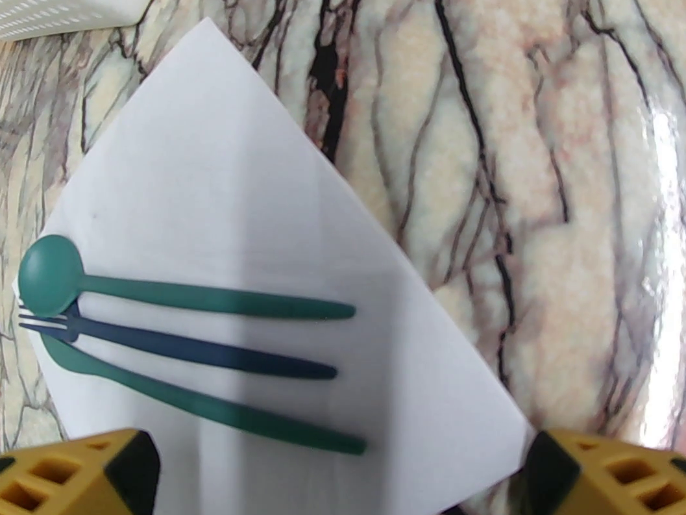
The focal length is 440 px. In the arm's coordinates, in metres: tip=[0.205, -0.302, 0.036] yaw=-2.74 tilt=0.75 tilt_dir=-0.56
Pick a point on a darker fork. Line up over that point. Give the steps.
Darker fork: at (180, 348)
Spot straight below the gripper: (366, 418)
Error right in the picture ≈ -0.067 m
Error up in the picture ≈ 0.016 m
Picture right, in the arm's axes = (cos(yaw), sin(yaw)) = (cos(-2.74), sin(-2.74)) = (-0.920, -0.391)
Picture up, in the arm's axes = (-sin(yaw), cos(yaw)) = (0.391, -0.920)
Move = error right * picture right + error up * picture up = -0.067 * (-0.920, -0.391) + 0.016 * (0.391, -0.920) = (0.068, 0.011) m
New position = tip + move = (0.205, -0.302) + (0.068, 0.011) = (0.273, -0.291) m
Length of the move = sqrt(0.068^2 + 0.011^2) = 0.069 m
Lined up before moving (within 0.02 m)? 0.069 >= 0.02, so no
